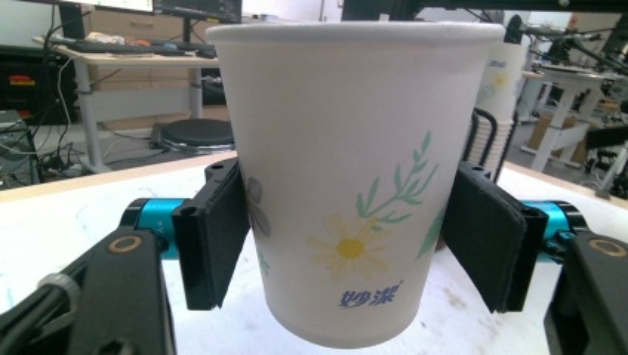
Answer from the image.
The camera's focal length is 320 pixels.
How far is point (80, 96) from me, looking through this camera? Measure in mm.
Answer: The camera is 1445 mm from point (80, 96).
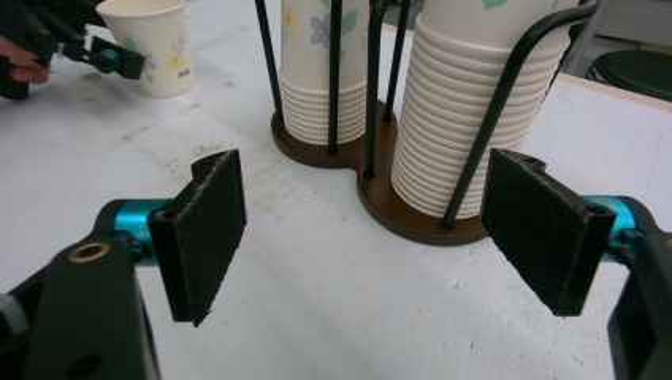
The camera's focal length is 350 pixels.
How far is point (197, 67) from me, looking through this camera? Measure in mm.
Answer: The camera is 396 mm from point (197, 67).
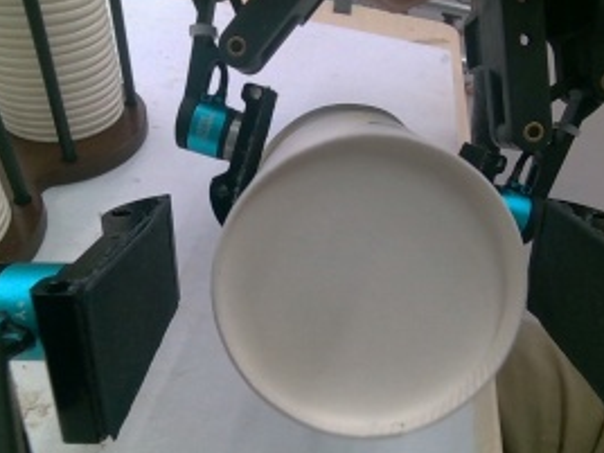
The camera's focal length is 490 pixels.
How far is point (463, 440) from me, looking through this camera? Measure in mm.
Answer: The camera is 198 mm from point (463, 440).
